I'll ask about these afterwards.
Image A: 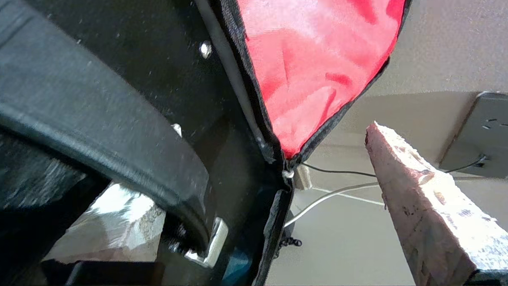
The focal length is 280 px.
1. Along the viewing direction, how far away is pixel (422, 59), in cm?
Around 31.1 cm
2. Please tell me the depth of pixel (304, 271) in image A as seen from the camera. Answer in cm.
Around 63.1 cm
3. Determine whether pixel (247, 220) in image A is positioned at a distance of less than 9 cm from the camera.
No
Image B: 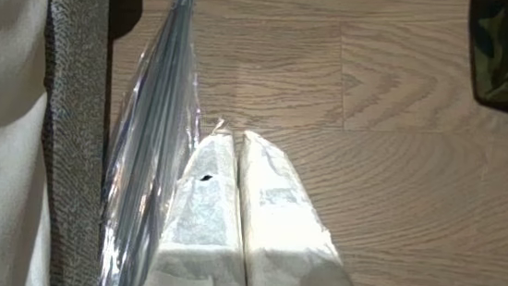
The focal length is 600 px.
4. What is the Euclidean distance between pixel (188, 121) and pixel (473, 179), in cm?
Around 32.4 cm
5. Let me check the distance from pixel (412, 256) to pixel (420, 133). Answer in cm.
Around 14.0 cm
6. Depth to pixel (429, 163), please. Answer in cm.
Around 69.7 cm
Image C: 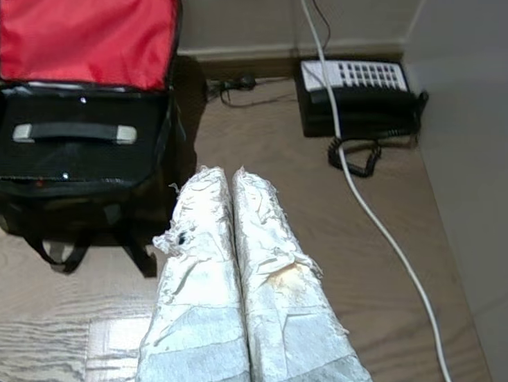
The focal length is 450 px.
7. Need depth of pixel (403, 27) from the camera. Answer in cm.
Around 91.5 cm
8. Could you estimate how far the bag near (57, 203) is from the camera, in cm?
Around 62.9 cm
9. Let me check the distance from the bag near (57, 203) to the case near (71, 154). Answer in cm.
Around 8.6 cm
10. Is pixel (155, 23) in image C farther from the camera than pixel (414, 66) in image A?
Yes
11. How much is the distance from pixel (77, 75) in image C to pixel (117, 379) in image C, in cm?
Around 50.3 cm
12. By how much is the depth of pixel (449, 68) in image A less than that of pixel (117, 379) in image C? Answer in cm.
33.9 cm
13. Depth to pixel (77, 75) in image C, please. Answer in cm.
Around 74.4 cm
